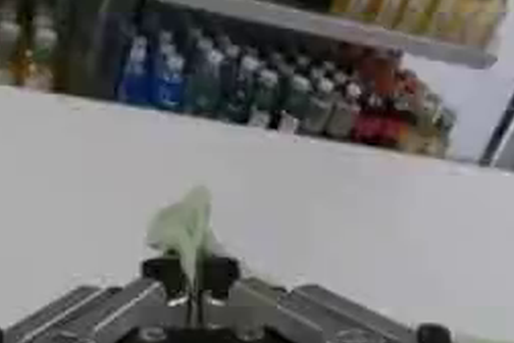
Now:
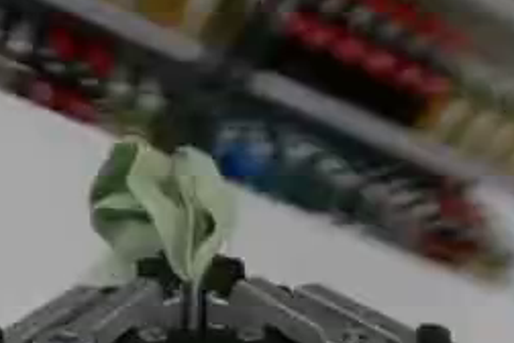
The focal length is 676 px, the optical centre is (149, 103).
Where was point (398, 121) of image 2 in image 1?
[311, 4]
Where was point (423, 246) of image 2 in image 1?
[357, 130]
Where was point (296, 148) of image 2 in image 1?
[209, 54]
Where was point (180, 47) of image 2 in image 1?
out of view
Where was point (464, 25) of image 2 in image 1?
out of view
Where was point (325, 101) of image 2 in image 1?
out of view
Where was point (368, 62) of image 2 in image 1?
out of view
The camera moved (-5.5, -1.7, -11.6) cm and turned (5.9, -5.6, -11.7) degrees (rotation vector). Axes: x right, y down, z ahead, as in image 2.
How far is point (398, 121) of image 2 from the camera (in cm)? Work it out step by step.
Match in image 1: (311, 4)
Lens distortion: small
Without the rotation = (311, 4) rotated by (-5.9, 5.6, 11.7) degrees = (391, 114)
Parallax in x = 391 - 398 = -7 px, too small to triangulate
Estimated depth ≈ 151.4 cm
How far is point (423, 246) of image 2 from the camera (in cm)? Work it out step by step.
Match in image 1: (357, 130)
Lens distortion: small
Without the rotation = (357, 130) rotated by (-5.9, 5.6, 11.7) degrees = (417, 253)
Parallax in y = 253 - 246 = 7 px, too small to triangulate
Estimated depth ≈ 159.4 cm
